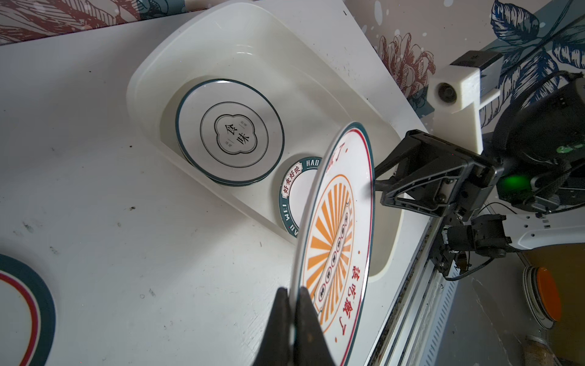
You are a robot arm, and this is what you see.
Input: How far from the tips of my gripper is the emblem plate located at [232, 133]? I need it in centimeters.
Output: 30.9 cm
